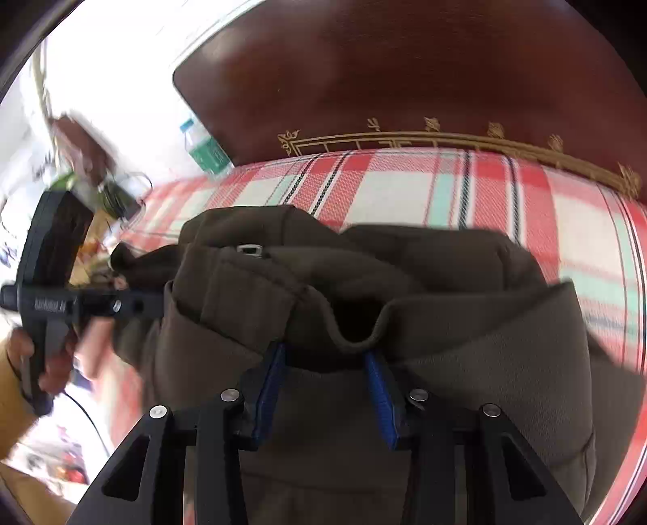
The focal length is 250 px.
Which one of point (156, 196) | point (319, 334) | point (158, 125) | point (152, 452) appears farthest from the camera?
point (156, 196)

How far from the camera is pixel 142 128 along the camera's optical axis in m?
0.456

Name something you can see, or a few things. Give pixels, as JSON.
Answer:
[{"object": "dark red headboard", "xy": [404, 81]}]

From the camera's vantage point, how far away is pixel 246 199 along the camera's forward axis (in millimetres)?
360

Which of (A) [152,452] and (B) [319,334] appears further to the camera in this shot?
(B) [319,334]

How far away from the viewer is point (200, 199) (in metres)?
0.440

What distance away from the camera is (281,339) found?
0.118m

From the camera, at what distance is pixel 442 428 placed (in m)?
0.056

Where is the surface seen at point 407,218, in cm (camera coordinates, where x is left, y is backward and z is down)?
(-8.3, -23.1, -5.5)

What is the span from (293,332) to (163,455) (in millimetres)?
83

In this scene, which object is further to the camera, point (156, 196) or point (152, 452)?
point (156, 196)

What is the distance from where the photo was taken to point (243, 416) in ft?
0.219

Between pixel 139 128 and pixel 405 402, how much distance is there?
2.626 ft

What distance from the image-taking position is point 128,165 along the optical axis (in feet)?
2.129

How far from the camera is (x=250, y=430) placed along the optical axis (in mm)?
61

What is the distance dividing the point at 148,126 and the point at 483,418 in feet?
2.540

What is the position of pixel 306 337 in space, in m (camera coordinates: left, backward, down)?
(0.008, -0.118, 0.031)

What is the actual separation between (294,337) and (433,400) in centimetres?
7.1
